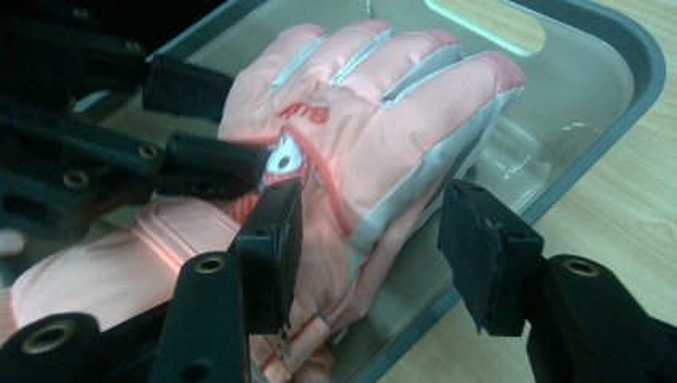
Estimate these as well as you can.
Depth order question: does the spot at pixel column 577, row 128 come after the spot at pixel column 217, row 227 going away from the camera?
(A) No
(B) Yes
=> B
Depth of the spot at pixel column 269, row 296 from the viewer?
(A) 3.7cm
(B) 7.3cm
(C) 14.4cm
=> B
how far away is the spot at pixel column 95, row 77 from the camera in this shot
(A) 13.3cm
(B) 48.6cm
(C) 92.8cm
(D) 25.4cm
=> A
